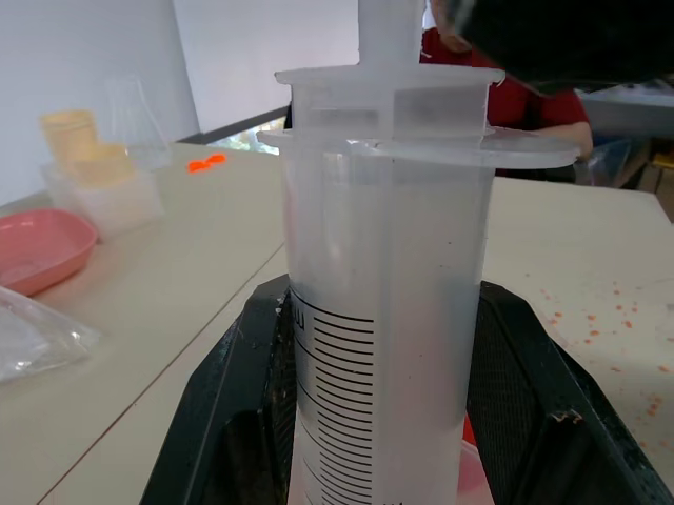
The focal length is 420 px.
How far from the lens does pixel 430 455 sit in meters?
0.084

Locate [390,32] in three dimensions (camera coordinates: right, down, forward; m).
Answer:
(0.008, -0.036, 0.065)

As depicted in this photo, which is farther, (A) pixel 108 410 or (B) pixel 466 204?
(A) pixel 108 410

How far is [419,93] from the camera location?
0.205 feet

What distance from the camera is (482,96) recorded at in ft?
0.215

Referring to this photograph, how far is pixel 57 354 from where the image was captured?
284 millimetres

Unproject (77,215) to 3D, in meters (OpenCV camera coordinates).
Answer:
(-0.283, -0.044, 0.445)

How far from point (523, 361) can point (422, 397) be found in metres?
0.021

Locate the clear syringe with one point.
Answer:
(384, 317)

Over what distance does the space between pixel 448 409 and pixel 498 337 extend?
2.1 centimetres

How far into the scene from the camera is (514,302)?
7.5 centimetres

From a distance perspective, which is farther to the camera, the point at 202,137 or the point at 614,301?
the point at 202,137

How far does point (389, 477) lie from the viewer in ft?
0.273

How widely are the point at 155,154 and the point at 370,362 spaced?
1.990ft

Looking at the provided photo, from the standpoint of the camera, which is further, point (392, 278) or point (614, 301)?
point (614, 301)

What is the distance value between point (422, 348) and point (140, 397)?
0.267 m

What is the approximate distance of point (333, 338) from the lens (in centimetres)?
7.5

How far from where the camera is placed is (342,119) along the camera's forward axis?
0.066 meters
